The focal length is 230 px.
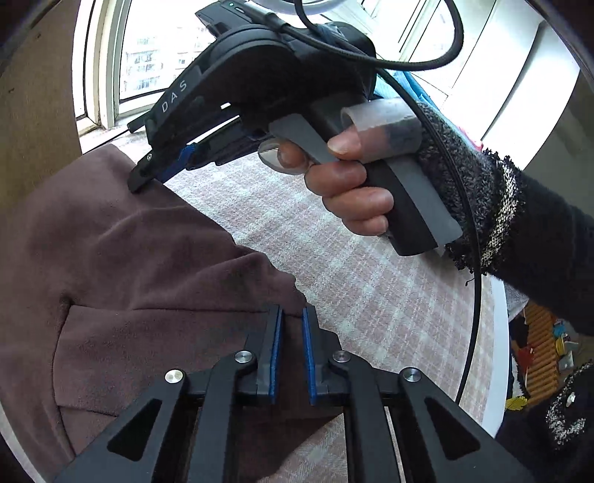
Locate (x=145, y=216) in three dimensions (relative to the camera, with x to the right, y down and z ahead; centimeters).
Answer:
(-10.7, -2.5, 14.1)

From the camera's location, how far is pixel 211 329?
0.124 m

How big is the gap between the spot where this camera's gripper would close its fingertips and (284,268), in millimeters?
69

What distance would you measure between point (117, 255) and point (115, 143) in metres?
0.228

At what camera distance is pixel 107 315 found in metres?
0.101

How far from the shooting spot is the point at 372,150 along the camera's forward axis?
0.319 feet

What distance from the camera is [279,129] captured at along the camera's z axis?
11.0 cm

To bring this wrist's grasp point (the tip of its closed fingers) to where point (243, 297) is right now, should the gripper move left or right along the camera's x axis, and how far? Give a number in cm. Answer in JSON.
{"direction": "left", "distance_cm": 3.1}

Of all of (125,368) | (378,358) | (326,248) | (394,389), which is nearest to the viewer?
(394,389)

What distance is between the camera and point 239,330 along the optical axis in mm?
132

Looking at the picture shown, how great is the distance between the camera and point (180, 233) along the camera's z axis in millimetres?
149

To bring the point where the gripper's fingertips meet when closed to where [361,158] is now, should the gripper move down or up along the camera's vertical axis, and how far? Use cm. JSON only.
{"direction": "up", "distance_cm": 8.0}

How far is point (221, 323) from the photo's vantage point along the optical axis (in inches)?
5.05

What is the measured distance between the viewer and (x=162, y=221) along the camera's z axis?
14.8 centimetres

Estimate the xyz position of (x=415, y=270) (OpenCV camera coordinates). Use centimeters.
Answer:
(15.1, 2.4, 25.4)

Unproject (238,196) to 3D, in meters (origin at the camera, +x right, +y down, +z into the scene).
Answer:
(-0.057, -0.057, 0.231)

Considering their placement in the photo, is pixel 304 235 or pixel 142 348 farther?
pixel 304 235

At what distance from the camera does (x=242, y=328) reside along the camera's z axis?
13.3cm

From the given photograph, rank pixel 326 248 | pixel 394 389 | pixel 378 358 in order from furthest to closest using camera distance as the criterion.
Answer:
1. pixel 326 248
2. pixel 378 358
3. pixel 394 389

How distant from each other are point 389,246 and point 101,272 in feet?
0.938

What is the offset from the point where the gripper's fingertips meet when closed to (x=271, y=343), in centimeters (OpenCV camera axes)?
(-0.8, 0.3, -4.2)

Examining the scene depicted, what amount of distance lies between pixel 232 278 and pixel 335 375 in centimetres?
9.2

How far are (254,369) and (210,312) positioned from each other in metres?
0.065

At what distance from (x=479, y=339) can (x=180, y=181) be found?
431mm

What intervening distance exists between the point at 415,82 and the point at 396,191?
14.47 inches

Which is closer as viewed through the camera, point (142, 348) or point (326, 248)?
point (142, 348)

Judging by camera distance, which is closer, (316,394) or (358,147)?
(316,394)
